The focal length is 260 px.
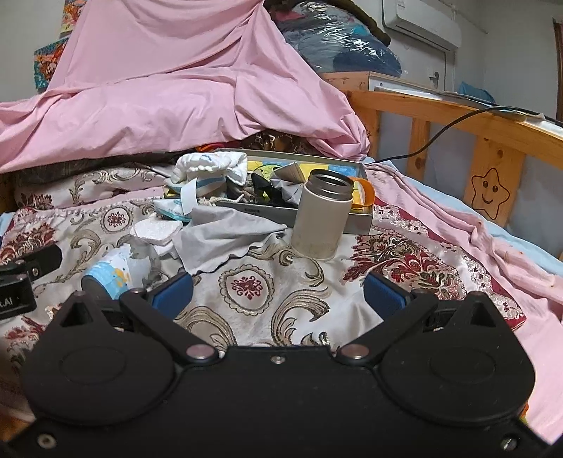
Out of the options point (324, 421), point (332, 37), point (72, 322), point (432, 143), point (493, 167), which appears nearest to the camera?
point (324, 421)

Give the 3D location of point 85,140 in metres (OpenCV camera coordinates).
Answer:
(-0.435, -0.176, 0.436)

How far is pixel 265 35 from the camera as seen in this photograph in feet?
3.364

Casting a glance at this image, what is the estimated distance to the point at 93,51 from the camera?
0.838 metres

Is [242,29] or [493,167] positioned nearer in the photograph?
[493,167]

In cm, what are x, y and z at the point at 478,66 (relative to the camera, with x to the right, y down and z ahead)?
(222.3, -171.7, 187.1)

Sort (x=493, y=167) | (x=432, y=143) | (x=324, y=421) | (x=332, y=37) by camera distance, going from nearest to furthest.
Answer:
1. (x=324, y=421)
2. (x=493, y=167)
3. (x=432, y=143)
4. (x=332, y=37)

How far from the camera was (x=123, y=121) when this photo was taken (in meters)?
0.494

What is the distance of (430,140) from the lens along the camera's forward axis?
530 mm

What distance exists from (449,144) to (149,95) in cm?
78.2

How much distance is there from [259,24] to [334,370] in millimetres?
1429

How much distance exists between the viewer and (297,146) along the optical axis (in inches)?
26.40

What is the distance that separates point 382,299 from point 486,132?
49.3cm

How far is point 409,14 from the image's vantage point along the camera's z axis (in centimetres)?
128.2

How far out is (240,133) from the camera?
0.637 meters

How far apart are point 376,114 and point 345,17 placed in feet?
2.492

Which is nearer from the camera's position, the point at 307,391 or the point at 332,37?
the point at 307,391

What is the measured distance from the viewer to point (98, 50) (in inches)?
33.51

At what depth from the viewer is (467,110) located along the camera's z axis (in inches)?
15.50

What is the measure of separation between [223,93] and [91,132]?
1.235 ft

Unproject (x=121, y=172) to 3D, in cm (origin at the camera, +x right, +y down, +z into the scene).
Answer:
(-36.4, -10.8, 50.7)

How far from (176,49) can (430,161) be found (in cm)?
123.5

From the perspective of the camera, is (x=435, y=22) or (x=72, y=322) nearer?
(x=72, y=322)
